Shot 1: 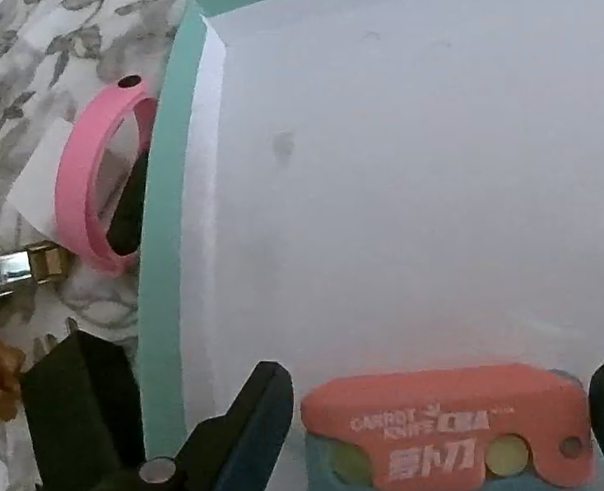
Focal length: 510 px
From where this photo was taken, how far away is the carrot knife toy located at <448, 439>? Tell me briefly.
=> Depth: 10.1cm.
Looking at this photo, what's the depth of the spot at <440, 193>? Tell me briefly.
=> I'd estimate 14.8cm.
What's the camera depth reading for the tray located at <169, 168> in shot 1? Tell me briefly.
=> 16.1cm or so.
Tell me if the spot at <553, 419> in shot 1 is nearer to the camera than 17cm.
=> yes
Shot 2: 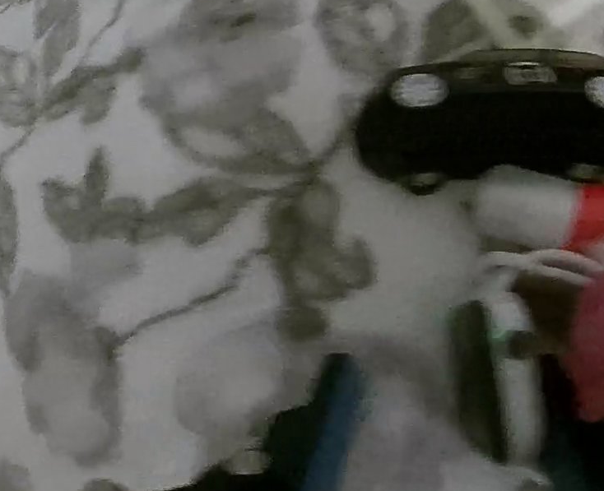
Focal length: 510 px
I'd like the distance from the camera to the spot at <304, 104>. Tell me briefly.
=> Somewhere near 14.2cm.
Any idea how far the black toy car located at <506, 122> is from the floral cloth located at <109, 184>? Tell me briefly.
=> Roughly 11.8cm.
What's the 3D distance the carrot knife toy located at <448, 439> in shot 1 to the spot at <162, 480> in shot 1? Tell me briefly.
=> Just about 6.1cm.
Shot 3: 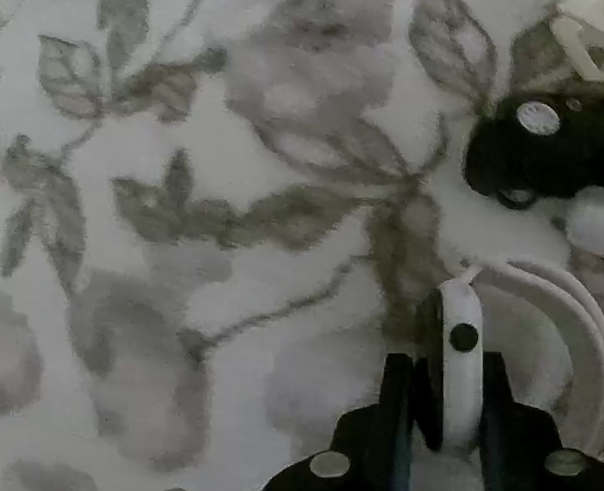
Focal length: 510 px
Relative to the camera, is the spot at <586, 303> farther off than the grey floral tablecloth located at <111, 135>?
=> no
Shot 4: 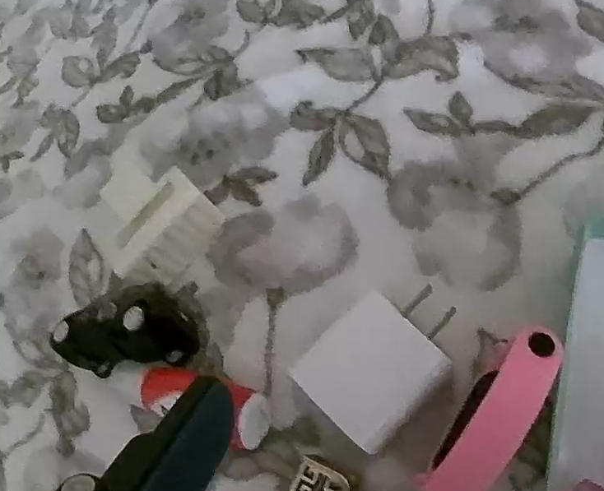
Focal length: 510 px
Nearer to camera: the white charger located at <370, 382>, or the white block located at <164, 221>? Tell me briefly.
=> I'd say the white charger.
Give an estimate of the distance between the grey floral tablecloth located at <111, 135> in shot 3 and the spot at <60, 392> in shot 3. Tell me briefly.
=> They're about 8.7cm apart.
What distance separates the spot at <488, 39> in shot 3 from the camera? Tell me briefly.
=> Around 14.4cm.
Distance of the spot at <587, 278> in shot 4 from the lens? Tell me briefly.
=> It's about 16.4cm away.
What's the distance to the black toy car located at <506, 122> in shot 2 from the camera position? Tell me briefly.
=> The black toy car located at <506, 122> in shot 2 sits about 10.1cm away.
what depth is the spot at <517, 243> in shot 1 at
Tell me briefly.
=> It's roughly 13.5cm from the lens.
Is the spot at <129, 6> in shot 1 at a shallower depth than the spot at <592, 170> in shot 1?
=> no
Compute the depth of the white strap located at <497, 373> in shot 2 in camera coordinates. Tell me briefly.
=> The depth is 9.3cm.
